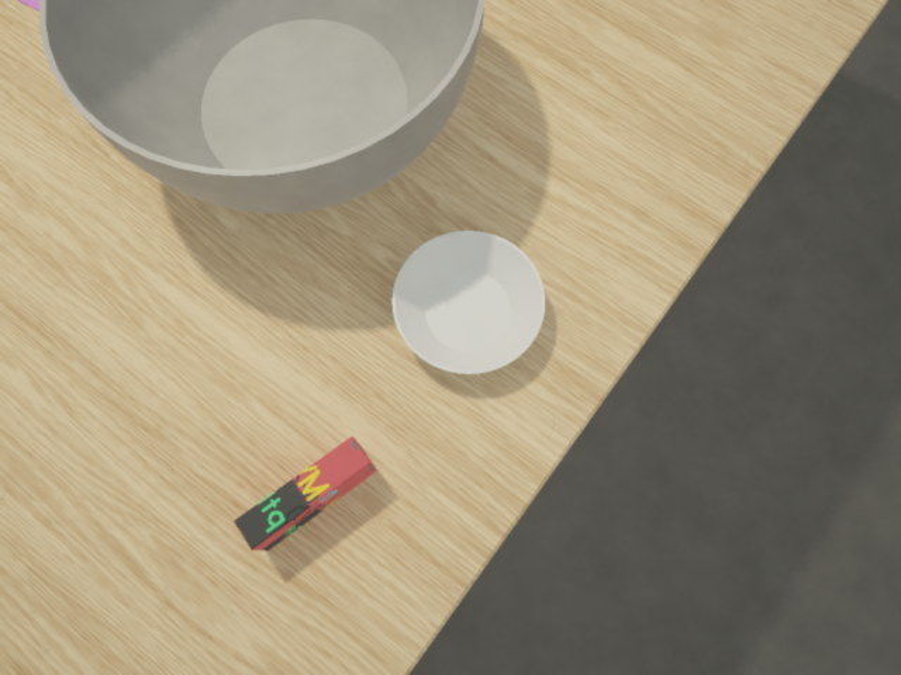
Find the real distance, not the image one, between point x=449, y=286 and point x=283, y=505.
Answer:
approximately 16 centimeters
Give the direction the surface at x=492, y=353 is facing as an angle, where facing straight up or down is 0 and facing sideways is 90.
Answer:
approximately 45 deg
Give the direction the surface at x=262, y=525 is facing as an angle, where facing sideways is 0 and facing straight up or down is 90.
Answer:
approximately 90 deg
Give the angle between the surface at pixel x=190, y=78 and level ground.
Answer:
approximately 46 deg
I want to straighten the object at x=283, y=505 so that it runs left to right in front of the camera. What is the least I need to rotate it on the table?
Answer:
approximately 37 deg
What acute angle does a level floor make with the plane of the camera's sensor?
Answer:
approximately 18 deg
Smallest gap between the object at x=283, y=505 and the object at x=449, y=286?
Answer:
approximately 6 centimeters
